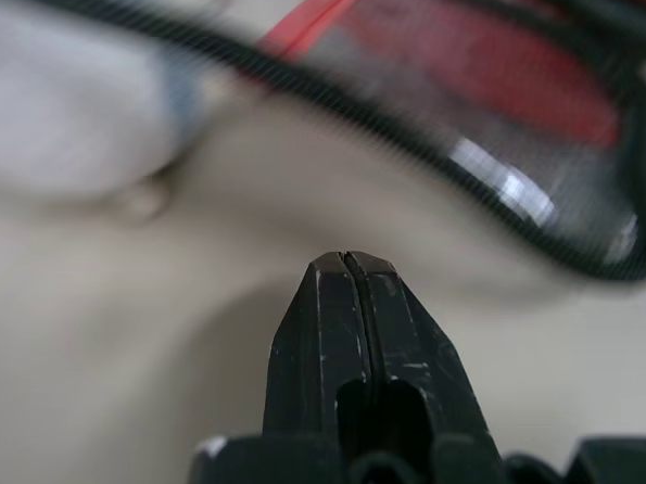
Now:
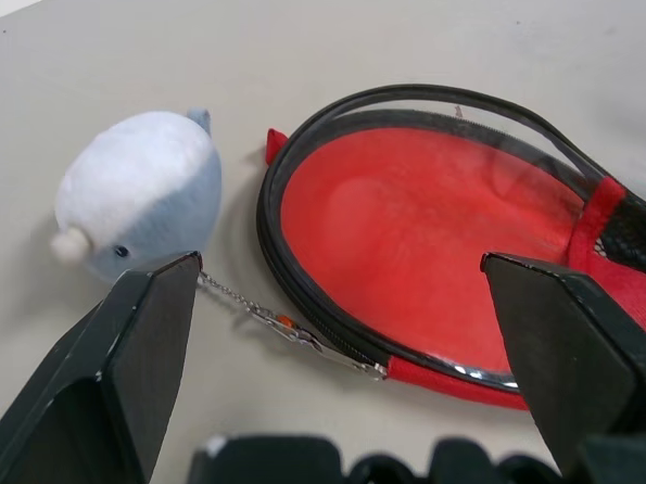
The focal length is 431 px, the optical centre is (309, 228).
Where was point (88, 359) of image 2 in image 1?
on the gripper
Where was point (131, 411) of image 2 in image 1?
on the gripper
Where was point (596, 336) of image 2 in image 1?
on the gripper
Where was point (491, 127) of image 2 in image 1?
out of view
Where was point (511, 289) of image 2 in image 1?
on the gripper
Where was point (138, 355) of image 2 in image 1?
on the gripper
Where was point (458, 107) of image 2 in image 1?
out of view
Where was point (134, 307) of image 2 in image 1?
on the gripper
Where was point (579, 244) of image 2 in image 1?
out of view
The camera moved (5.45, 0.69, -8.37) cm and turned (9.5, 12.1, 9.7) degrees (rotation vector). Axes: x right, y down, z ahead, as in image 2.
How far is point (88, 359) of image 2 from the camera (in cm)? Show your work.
In image 1: it moves with the camera, so can't triangulate
Depth by eye ≈ 6.0 cm
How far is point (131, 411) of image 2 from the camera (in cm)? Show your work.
In image 1: it moves with the camera, so can't triangulate
Depth by eye ≈ 6.3 cm
